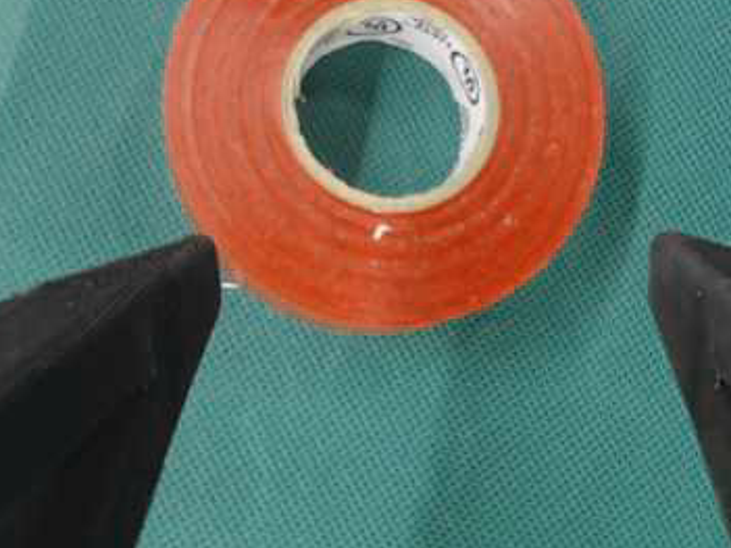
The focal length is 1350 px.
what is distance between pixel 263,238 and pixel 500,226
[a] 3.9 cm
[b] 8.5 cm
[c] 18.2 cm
[a]
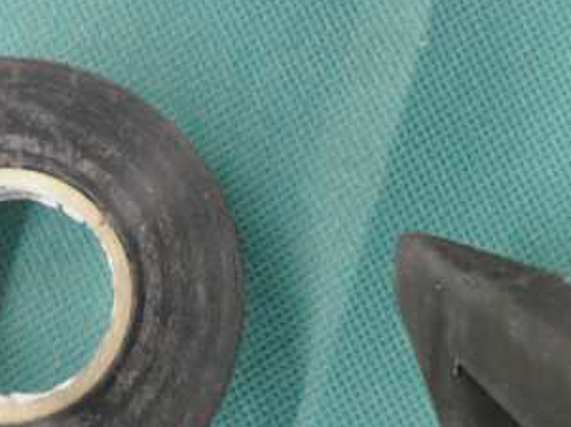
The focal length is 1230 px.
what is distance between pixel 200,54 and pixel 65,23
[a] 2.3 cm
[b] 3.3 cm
[a]
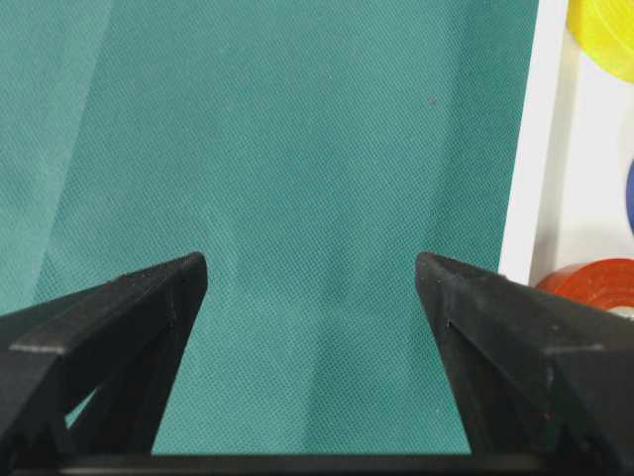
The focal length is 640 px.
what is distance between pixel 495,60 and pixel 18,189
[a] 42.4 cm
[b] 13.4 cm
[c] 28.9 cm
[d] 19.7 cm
[d]
